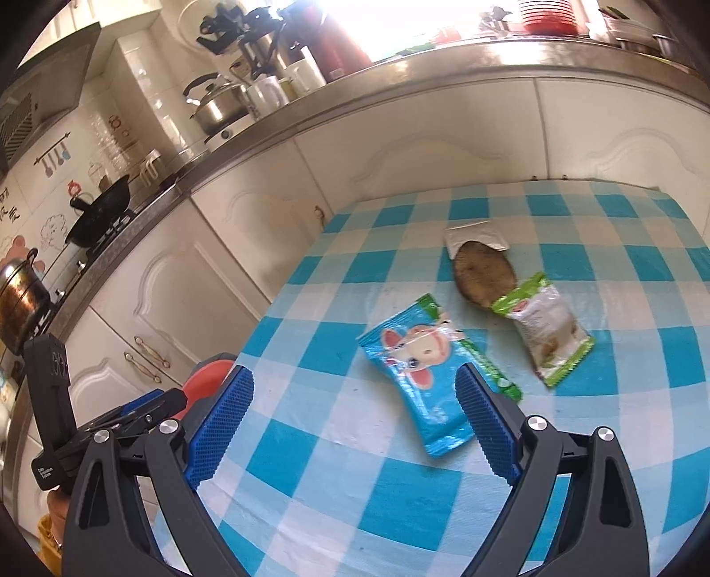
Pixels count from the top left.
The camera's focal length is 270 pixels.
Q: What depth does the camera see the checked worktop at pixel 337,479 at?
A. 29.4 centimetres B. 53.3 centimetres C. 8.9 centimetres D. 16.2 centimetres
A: D
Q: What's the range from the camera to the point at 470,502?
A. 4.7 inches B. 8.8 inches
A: A
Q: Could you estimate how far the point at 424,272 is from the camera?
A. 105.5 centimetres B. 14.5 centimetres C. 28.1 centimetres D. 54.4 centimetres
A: C
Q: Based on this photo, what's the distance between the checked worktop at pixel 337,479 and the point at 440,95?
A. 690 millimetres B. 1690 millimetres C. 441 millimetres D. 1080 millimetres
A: C
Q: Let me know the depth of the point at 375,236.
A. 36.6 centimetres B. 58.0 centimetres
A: A
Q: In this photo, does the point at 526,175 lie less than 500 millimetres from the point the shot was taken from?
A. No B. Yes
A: B
